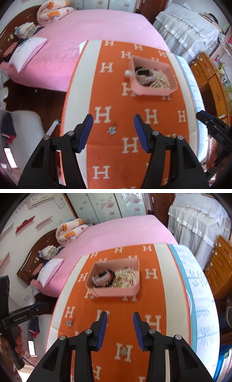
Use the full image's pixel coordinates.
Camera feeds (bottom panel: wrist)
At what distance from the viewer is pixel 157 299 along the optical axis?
0.295 m

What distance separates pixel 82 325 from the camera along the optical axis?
0.315 meters

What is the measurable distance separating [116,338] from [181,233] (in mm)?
2000

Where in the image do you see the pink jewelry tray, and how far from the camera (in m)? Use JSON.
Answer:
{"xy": [116, 292], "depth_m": 0.316}

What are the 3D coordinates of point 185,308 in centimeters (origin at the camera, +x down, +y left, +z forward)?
(5.4, -23.0, 24.6)

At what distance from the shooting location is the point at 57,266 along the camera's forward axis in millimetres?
955

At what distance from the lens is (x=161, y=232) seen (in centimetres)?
82.2

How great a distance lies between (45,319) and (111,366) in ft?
2.376

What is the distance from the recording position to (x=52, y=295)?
1.052 m

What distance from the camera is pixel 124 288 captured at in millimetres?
289

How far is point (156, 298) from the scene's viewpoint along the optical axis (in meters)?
0.297

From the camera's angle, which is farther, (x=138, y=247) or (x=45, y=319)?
(x=45, y=319)

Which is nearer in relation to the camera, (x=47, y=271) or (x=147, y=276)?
(x=147, y=276)

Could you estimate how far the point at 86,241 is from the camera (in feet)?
3.990

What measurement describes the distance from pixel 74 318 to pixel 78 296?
0.107 meters

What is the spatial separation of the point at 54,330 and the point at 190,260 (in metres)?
0.790

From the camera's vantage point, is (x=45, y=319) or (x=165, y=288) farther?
(x=45, y=319)

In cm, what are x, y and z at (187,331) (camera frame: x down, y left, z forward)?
(12.4, -21.8, 20.5)
